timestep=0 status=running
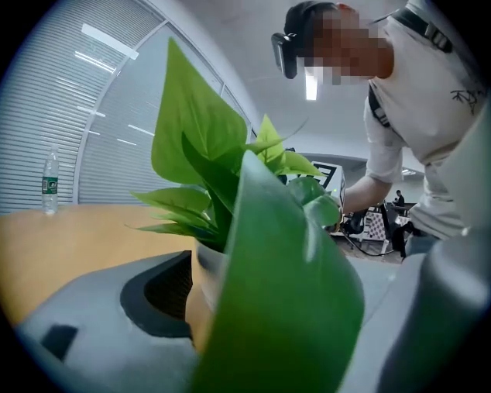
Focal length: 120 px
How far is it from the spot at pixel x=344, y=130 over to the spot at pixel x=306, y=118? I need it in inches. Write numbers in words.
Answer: forty inches
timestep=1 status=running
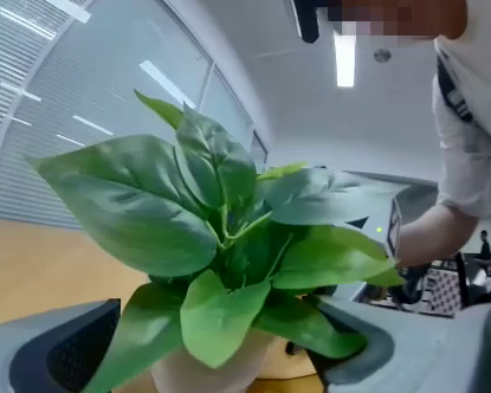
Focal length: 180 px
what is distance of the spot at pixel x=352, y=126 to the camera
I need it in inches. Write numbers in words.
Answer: one hundred ten inches
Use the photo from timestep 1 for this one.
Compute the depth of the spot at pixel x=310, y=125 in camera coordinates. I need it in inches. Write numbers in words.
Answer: one hundred twenty-eight inches
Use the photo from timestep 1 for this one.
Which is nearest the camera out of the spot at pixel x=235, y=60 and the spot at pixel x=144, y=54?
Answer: the spot at pixel x=144, y=54
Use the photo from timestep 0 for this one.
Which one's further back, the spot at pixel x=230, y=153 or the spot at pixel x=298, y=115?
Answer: the spot at pixel x=298, y=115
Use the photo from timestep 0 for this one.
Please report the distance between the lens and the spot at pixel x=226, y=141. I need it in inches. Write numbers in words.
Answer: four inches
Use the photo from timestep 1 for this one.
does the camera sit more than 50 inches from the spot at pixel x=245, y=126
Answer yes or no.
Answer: yes
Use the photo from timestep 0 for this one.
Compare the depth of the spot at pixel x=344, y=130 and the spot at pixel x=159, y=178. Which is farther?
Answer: the spot at pixel x=344, y=130
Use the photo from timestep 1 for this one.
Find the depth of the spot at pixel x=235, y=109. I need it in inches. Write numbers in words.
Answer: eighty-one inches
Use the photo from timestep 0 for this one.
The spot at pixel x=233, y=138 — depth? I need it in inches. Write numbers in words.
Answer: four inches
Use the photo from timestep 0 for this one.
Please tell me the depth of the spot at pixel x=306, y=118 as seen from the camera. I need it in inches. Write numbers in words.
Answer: ninety-four inches
